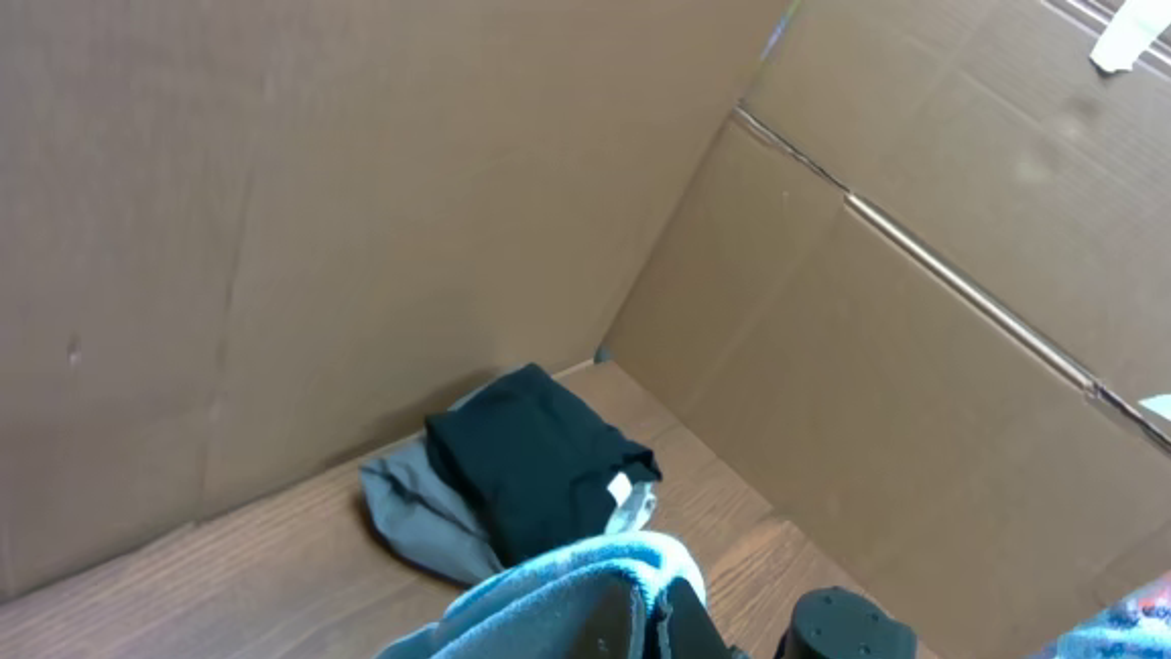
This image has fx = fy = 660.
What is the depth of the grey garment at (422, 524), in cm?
67.5
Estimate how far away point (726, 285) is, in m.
1.004
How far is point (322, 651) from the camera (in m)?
0.593
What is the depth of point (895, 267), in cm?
86.1
